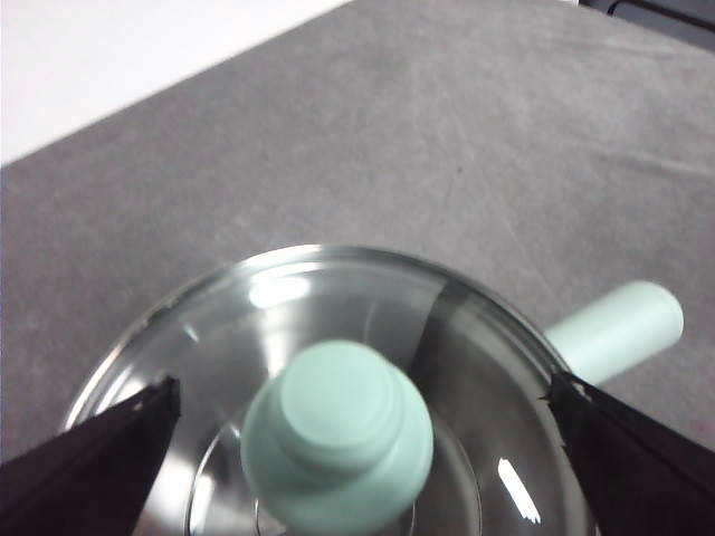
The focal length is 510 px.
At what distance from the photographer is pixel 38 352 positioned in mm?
321

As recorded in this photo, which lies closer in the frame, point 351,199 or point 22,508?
point 22,508

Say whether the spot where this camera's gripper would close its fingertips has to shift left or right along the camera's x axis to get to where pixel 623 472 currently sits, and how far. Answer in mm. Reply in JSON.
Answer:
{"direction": "right", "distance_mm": 45}

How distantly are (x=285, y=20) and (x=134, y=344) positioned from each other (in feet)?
1.664

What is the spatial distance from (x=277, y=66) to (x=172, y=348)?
1.414 ft

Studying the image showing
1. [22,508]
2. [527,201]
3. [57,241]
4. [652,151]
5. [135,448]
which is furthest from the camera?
[652,151]

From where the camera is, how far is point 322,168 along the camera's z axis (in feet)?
1.435

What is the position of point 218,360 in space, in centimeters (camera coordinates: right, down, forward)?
(-5.2, 3.2, 17.8)

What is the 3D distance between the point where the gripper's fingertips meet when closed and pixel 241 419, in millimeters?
71

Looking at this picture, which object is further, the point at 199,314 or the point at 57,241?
the point at 57,241

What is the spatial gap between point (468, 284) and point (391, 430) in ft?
0.282

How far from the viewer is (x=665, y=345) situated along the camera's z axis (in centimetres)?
21.7

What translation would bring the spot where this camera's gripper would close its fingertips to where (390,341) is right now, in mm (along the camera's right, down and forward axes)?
(9, -1, 76)

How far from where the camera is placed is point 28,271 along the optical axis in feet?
1.178

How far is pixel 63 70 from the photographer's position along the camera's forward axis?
0.423 meters

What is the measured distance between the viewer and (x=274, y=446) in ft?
0.398

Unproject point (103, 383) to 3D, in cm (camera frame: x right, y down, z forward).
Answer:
(-8.0, 3.5, 15.5)

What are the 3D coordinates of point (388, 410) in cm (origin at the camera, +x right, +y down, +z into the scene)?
(0.5, 3.3, 11.7)

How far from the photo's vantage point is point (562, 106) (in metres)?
0.504

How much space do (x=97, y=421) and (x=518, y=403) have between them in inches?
4.98

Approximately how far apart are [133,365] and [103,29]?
38.4cm

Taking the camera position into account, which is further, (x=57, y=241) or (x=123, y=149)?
(x=123, y=149)

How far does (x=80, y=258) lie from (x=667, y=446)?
15.07 inches

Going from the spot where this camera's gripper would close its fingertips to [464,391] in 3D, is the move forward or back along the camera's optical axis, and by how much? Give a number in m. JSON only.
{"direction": "forward", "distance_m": 0.062}

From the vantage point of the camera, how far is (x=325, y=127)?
18.56 inches

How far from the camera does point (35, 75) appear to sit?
0.409 m

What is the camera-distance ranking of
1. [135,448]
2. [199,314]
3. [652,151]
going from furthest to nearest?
[652,151] → [199,314] → [135,448]
